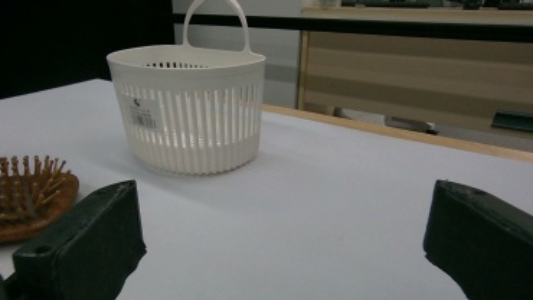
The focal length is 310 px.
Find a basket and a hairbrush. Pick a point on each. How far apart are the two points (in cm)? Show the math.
Basket: at (190, 88), depth ≈ 25.3 cm
Hairbrush: at (9, 196), depth ≈ 21.8 cm
Offset across the image ≈ 14.7 cm
Depth offset = 25.3 − 21.8 = 3.5 cm
Distance = √(offset across the image² + depth offset²) = √(14.7² + 3.5²) = 15.1 cm
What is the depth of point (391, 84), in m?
1.314
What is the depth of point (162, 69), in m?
0.246
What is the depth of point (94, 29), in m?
1.418
